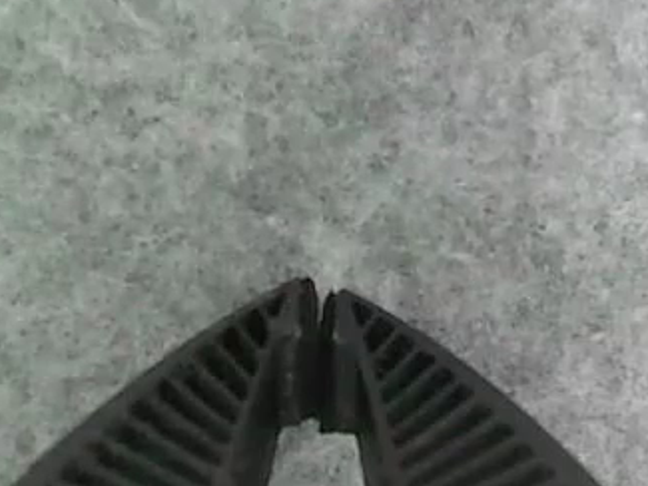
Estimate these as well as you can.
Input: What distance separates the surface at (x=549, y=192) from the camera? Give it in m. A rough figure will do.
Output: 0.14
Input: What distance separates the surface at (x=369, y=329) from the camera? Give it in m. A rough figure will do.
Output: 0.12
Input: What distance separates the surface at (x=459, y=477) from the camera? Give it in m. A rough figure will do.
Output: 0.09
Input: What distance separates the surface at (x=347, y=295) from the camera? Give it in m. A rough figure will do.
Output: 0.13
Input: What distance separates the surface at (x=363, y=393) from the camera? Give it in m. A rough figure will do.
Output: 0.11
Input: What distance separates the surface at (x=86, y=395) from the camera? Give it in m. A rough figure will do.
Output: 0.13
